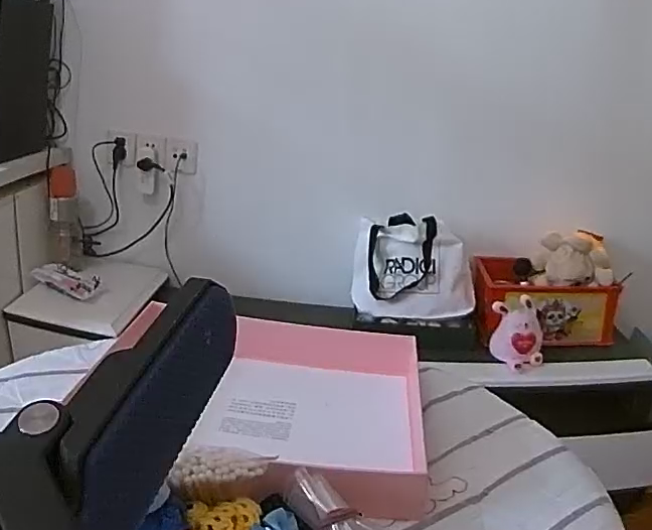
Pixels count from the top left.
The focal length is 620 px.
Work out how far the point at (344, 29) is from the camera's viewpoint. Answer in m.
1.45 m
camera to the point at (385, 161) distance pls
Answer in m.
1.54 m
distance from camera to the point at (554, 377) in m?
1.32 m
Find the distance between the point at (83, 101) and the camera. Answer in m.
1.57 m
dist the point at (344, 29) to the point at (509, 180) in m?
0.57 m
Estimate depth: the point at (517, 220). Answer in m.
1.57 m
